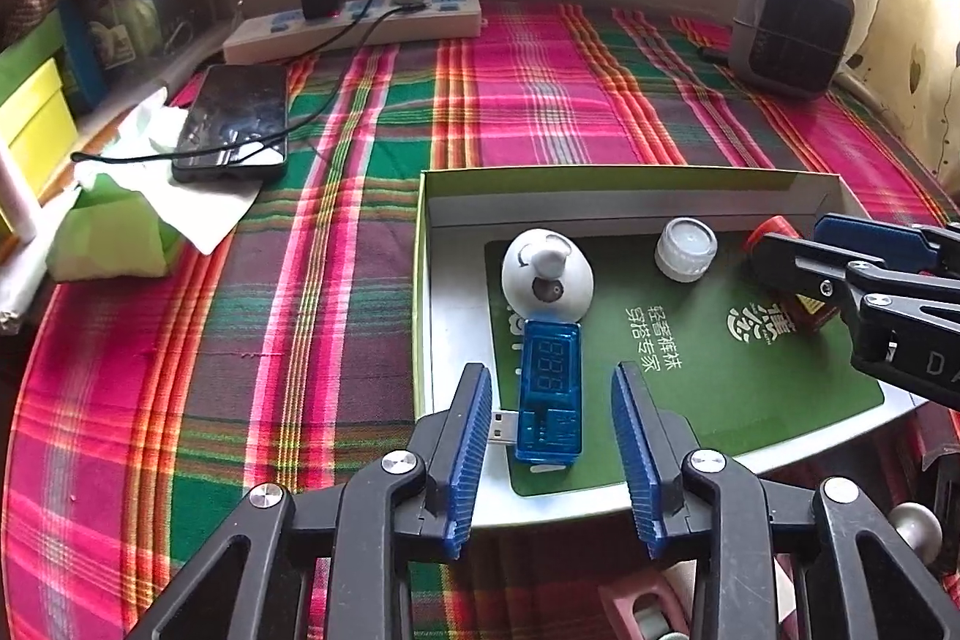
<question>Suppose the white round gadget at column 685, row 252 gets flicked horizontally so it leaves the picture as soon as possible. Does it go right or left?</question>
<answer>right</answer>
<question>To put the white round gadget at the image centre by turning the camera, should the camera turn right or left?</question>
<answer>right</answer>
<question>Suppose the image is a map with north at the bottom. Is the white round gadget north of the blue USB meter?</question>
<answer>no</answer>
